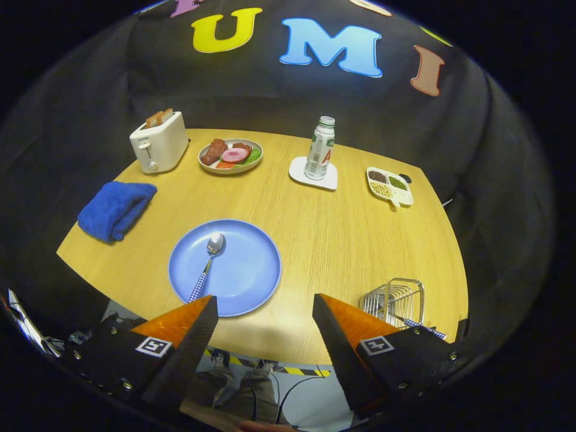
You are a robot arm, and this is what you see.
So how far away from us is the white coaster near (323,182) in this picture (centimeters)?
53.2
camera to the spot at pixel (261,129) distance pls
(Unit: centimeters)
71.8
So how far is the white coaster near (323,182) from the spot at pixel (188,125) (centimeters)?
66.9
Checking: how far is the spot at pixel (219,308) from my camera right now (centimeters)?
26.6
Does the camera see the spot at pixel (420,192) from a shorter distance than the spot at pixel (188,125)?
yes
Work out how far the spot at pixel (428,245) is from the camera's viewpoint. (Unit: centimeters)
42.8
